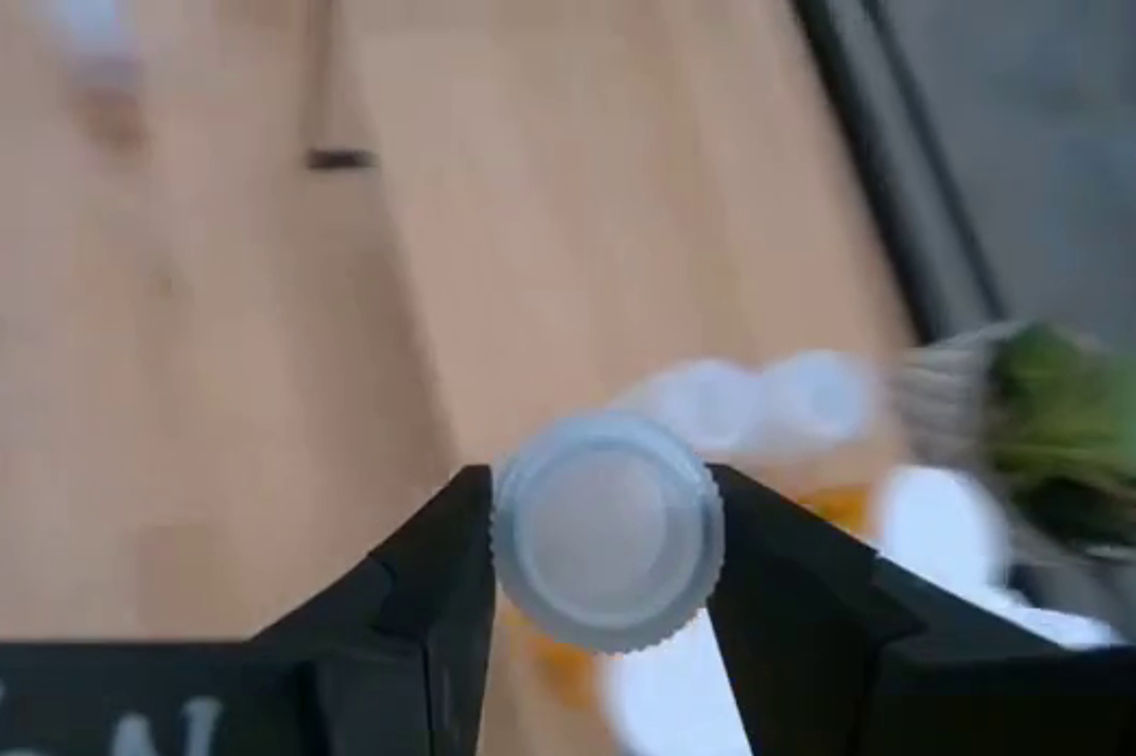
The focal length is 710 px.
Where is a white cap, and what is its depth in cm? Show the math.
Pixel: (609, 500)
Endpoints: (607, 413), (607, 650)
Span in the image = 650 - 413 = 237 px
Physical span: about 3.2 cm
Depth = focal length * physical span / span in the image = 710 * 3.2 / 237 = 9.6 cm
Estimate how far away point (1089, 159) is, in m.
1.65
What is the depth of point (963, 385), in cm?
36.0
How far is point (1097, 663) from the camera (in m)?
0.04
